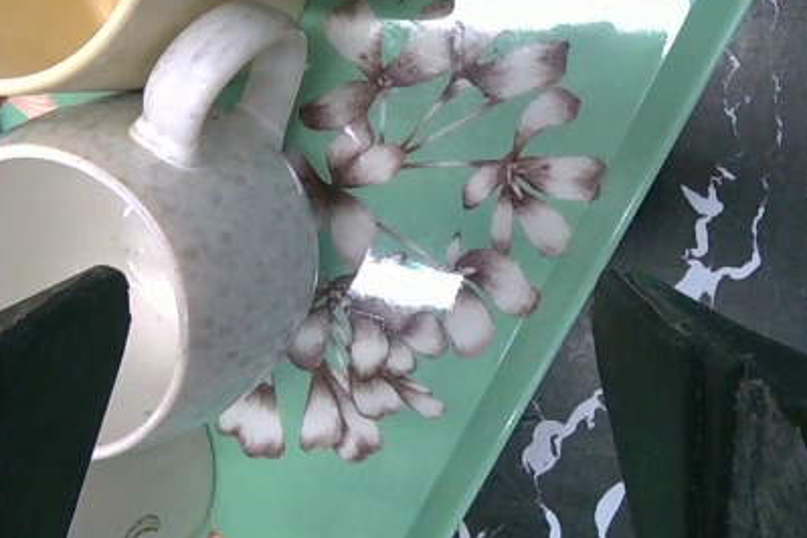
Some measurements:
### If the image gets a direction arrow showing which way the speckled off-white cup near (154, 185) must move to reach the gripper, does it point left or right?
right

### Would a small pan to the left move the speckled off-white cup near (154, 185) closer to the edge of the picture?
no

